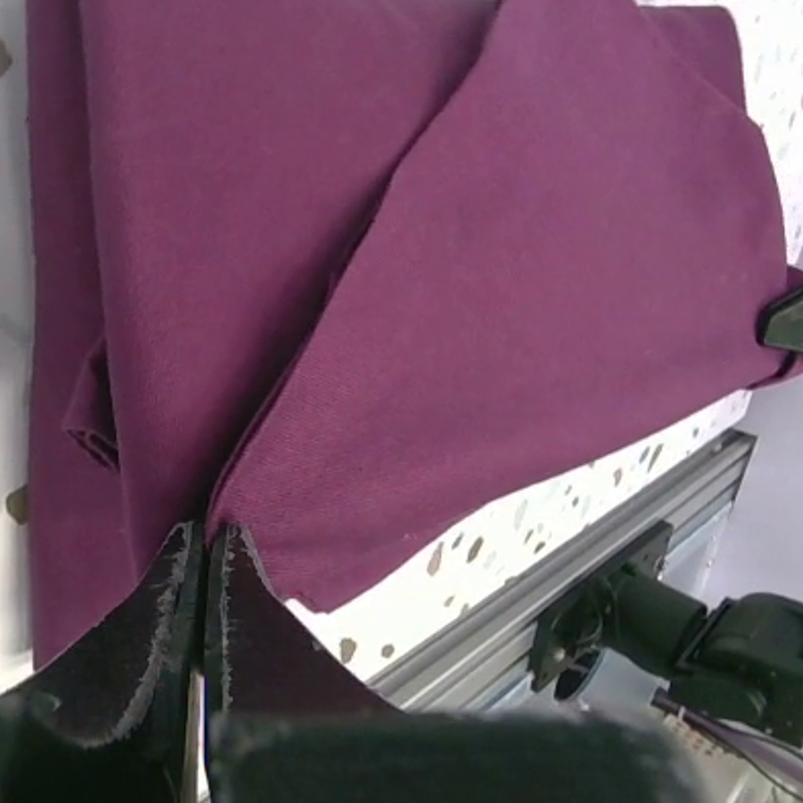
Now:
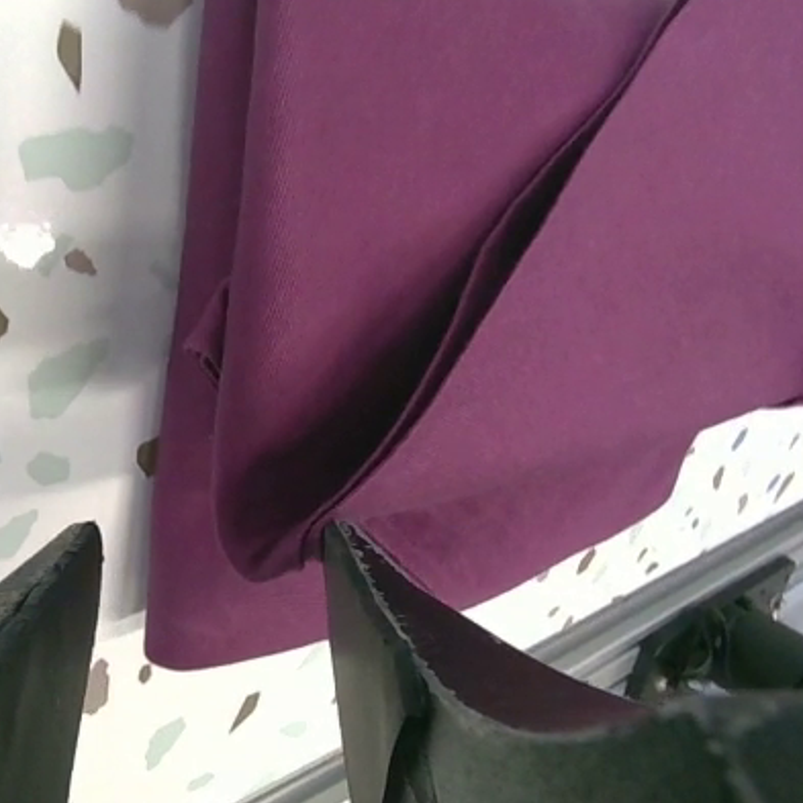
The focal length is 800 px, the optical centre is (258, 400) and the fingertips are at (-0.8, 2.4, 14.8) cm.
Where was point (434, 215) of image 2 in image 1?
[289, 256]
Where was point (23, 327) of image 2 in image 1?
out of view
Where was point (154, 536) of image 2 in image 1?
[32, 577]
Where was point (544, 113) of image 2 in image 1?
[381, 144]
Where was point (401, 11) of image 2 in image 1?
[230, 60]
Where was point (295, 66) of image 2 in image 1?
[132, 124]
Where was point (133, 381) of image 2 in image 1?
out of view
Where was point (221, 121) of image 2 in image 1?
[54, 178]
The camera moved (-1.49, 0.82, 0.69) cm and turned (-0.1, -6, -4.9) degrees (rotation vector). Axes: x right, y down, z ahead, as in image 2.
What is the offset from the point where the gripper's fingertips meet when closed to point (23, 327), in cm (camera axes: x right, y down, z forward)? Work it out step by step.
Same point in image 1: out of view, so can't triangulate
Estimated depth: about 18.2 cm
Right of the camera = (x - centre x) * depth / focal length = (23 - 258) * 18.2 / 800 = -5.3 cm
Down from the camera = (y - centre y) * depth / focal length = (327 - 400) * 18.2 / 800 = -1.7 cm
Offset = (right, down, depth) - fingertips = (-5.3, -1.7, 18.2) - (-0.8, 2.4, 14.8) = (-4.5, -4.1, 3.4) cm
Between the fingers? no
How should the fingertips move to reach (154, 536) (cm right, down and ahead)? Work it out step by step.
Same point in image 1: (32, 577)
Lens distortion: small
Without the rotation = (32, 577) rotated by (0.1, 6, 4.9) degrees = (106, 555)
Parallax in x = 106 - 154 = -48 px
Pixels from centre = 106 - 258 = -152 px
Depth = (focal length * move right - pixels from centre * move ahead) / parallax = (800 * (-1.49) - (-152) * 0.69) / (-48) = (-1192 - (-104.88)) / (-48) = -1087.12 / (-48) = 22.6 cm
Right of the camera = (x - centre x) * depth / focal length = (154 - 258) * 22.6 / 800 = -2.9 cm
Down from the camera = (y - centre y) * depth / focal length = (536 - 400) * 22.6 / 800 = 3.8 cm
Offset = (right, down, depth) - fingertips = (-2.9, 3.8, 22.6) - (-0.8, 2.4, 14.8) = (-2.1, 1.4, 7.8) cm
Between the fingers? no
